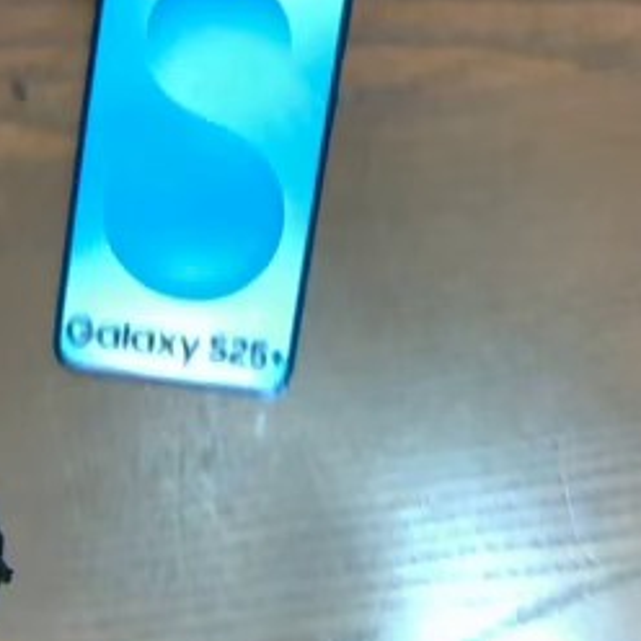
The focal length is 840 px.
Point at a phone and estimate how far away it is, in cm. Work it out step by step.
Position in the image: (223, 14)
Endpoints: (85, 109), (328, 145)
Size in pixels = √((328 − 85)² + (145 − 109)²) = 246 px
Real size ≈ 7.4 cm
Distance = focal length × real size / size in pixels = 840 × 7.4 / 246 = 25.3 cm
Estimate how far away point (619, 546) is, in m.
0.302
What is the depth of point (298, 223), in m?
0.264
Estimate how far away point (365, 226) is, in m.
0.276
